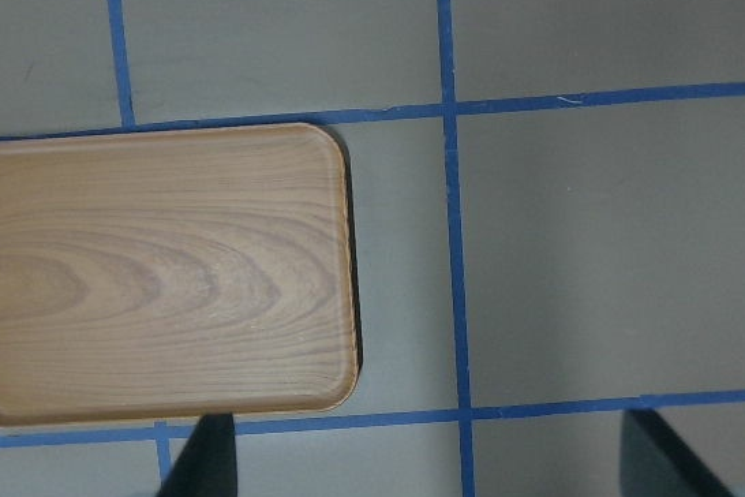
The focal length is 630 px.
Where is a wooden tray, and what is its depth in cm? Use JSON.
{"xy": [160, 273], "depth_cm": 49.3}
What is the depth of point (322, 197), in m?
0.485
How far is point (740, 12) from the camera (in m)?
0.470
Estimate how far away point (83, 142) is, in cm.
48.2
